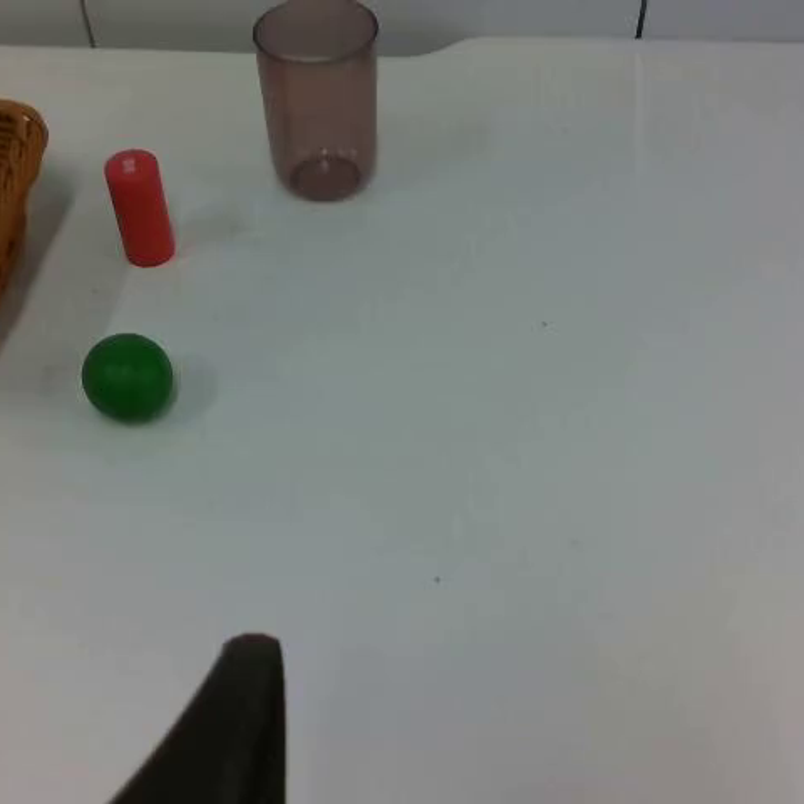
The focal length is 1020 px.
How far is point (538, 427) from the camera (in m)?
0.494
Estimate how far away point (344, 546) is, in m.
0.455
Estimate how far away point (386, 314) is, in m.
0.556
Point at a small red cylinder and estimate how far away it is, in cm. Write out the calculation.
Location: (134, 180)
Edges: (127, 151), (155, 265)
Size in the image = sqrt((155 - 127)**2 + (265 - 151)**2) = 117 px
Physical size ~ 6.7 cm
Distance from the camera = focal length * physical size / size in the image = 1020 * 6.7 / 117 = 58.4 cm
